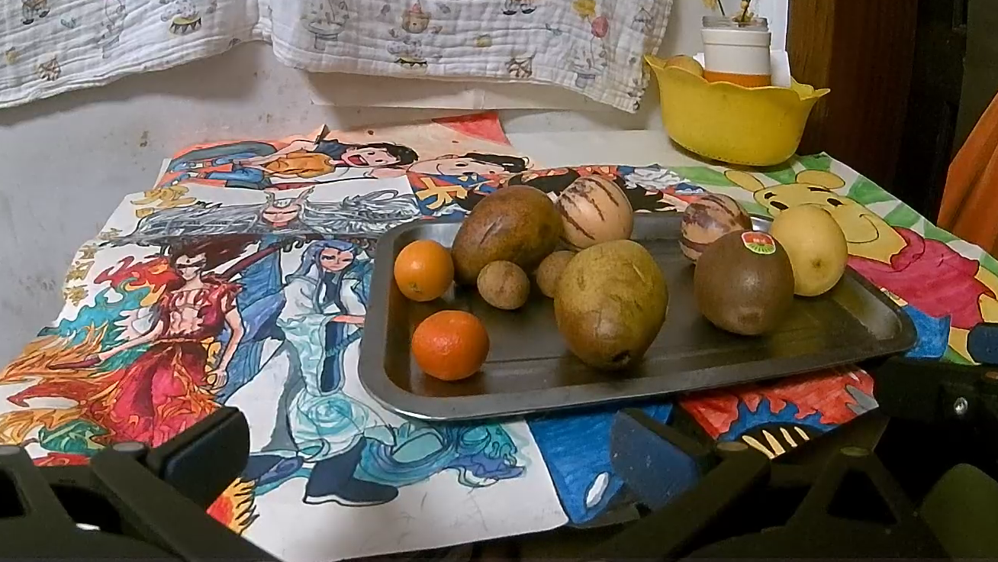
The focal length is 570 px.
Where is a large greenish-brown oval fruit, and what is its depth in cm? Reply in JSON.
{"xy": [613, 295], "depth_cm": 22.7}
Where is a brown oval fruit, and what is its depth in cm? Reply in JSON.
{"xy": [744, 274], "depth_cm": 24.9}
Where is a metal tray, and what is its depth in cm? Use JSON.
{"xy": [528, 374], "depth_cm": 25.7}
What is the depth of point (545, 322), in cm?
29.6
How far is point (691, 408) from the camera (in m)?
0.22
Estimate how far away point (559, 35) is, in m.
0.58
